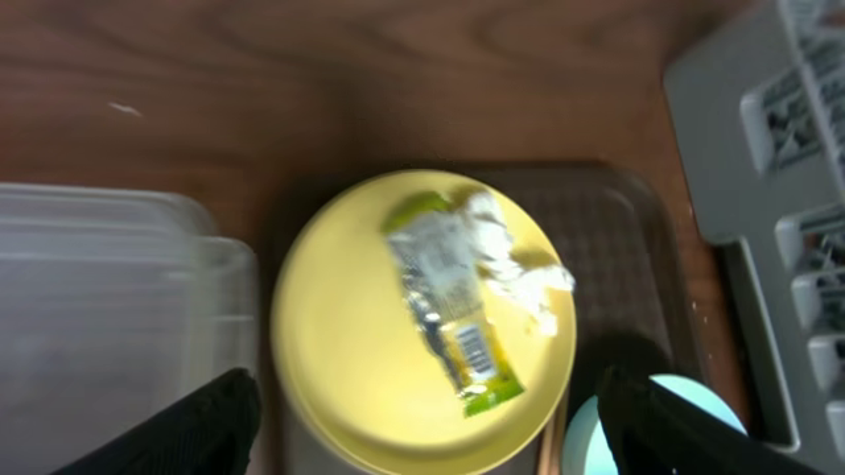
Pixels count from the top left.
For the fingers to line up with the plate seen at <374, 400>, the hand should shift 3.1 centimeters left.
From the hand camera's perspective, the plate seen at <374, 400> is offset from the gripper centerline by 13.0 centimeters down.
